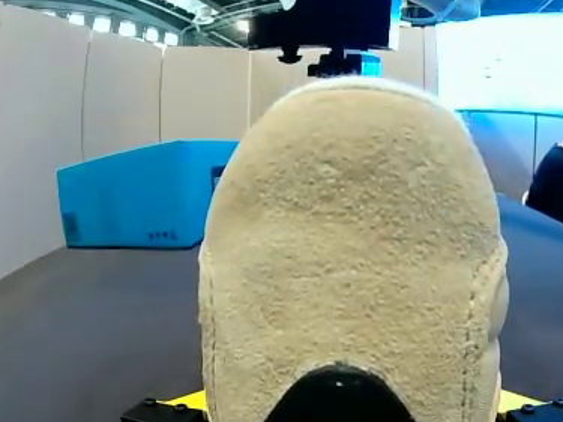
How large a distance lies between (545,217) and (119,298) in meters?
0.774

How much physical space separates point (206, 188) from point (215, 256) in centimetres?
39.5

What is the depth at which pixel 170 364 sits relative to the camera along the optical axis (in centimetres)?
16.7

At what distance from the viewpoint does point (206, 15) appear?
4.414m

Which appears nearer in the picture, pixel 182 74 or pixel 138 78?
pixel 138 78

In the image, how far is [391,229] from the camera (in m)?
0.062

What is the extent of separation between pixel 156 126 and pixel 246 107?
85.3 centimetres

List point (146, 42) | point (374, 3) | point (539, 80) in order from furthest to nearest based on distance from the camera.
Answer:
point (146, 42)
point (539, 80)
point (374, 3)

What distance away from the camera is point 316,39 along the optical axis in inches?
8.16

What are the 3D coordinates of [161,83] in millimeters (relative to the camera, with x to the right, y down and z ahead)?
(-1029, -1064, 2353)

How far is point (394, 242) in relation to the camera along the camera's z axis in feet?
0.201

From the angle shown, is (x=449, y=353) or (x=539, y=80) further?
(x=539, y=80)

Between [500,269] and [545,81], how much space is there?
186.5 cm

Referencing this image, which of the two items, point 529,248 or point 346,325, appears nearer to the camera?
point 346,325

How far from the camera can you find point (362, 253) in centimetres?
6.2

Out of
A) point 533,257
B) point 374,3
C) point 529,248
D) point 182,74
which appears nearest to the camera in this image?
point 374,3

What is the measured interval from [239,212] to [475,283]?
0.055 metres

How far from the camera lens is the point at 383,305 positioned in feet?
0.193

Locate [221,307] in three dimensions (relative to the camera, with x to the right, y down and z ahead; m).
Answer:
(-0.014, 0.021, 0.070)

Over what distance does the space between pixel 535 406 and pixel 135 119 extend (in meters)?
2.585

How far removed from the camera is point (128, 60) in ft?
6.479

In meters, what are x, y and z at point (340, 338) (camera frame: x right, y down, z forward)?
(0.011, 0.025, 0.059)

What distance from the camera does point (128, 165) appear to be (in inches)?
16.28
